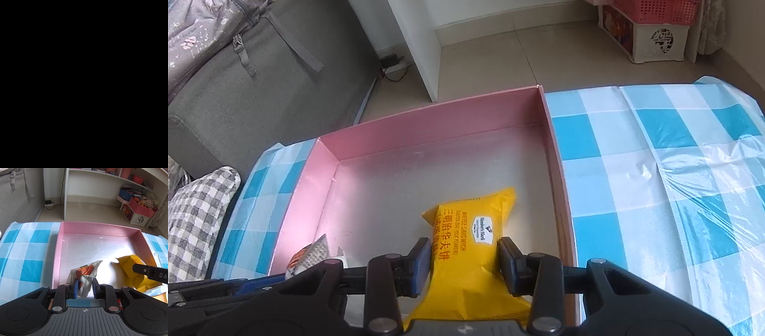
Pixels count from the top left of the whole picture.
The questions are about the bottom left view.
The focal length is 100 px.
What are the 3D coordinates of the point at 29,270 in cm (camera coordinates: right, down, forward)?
(-13.2, 4.3, 20.3)

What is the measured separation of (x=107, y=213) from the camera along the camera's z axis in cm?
102.8

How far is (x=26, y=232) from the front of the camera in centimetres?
26.8

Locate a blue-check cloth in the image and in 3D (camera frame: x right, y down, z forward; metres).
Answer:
[21,252], at (-0.174, -0.002, 0.227)

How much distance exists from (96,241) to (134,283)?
161mm

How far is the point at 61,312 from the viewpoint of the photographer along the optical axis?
0.055 meters

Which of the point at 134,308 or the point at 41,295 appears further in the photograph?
the point at 41,295

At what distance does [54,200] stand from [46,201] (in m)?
0.101

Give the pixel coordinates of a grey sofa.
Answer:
(8, 200)

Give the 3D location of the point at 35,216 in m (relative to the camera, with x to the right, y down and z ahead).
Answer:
(-0.403, -0.304, 0.701)

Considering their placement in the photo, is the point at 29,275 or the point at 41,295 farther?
the point at 29,275

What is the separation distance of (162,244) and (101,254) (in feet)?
1.120

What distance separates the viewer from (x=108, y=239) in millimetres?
294

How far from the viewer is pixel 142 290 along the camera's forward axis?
0.515 feet

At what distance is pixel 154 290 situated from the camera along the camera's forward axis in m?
0.206

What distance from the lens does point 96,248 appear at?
0.266 meters

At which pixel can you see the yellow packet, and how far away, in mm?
(128,262), 206 mm

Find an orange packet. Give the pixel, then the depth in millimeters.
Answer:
[160,297], 186 millimeters

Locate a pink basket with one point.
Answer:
[142, 209]

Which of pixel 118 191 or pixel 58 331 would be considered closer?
pixel 58 331

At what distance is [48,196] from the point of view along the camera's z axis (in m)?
0.919

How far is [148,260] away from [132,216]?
2.864 ft

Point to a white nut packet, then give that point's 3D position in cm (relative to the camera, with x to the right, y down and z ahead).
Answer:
[85, 272], at (0.3, 3.2, 14.8)
